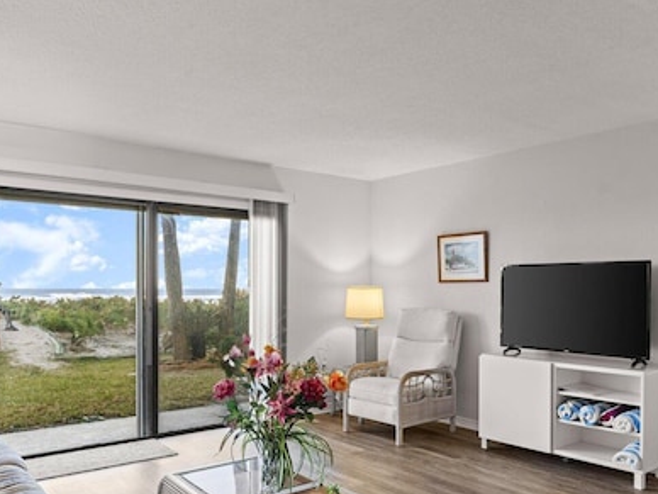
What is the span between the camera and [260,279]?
5.51m

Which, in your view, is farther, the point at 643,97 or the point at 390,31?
the point at 643,97

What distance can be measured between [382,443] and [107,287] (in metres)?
2.61

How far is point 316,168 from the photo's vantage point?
581 cm

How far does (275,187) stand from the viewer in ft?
18.5

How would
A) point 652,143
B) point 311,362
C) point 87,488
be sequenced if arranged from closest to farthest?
1. point 311,362
2. point 87,488
3. point 652,143

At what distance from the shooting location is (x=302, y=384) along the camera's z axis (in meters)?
2.44

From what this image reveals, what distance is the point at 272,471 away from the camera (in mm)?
2454

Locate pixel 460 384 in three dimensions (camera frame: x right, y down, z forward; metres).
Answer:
(1.24, 1.31, 5.36)

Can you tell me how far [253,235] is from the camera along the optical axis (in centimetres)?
550

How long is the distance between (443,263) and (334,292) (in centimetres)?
120

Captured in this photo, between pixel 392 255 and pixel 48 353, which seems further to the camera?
pixel 392 255

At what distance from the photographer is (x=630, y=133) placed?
4.36 meters

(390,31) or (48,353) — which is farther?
(48,353)

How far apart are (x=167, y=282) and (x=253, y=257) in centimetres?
90

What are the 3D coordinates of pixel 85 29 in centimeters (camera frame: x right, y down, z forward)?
(-110, -97, 269)

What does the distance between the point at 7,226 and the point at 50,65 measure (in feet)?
5.57

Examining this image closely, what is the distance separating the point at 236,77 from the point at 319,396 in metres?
1.86

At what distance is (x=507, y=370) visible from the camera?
14.8 feet

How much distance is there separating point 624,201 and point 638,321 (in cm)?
93

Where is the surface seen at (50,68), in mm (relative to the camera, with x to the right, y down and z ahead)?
(-1495, -939, 3156)

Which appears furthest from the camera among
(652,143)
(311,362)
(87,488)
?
(652,143)

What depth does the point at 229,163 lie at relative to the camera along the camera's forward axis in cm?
533
